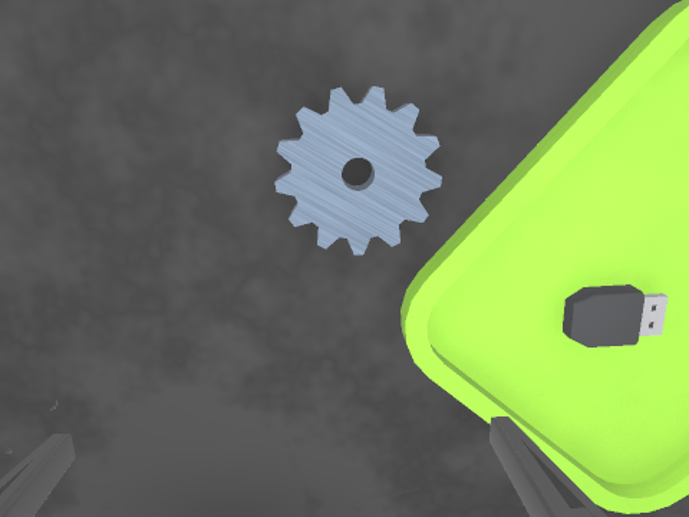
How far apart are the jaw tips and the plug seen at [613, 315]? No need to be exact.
12 centimeters
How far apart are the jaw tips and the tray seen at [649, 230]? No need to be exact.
14 centimeters
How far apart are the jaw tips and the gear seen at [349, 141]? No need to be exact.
8 centimeters
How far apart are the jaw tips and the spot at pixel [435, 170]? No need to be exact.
9 centimeters
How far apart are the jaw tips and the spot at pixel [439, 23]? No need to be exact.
12 centimeters
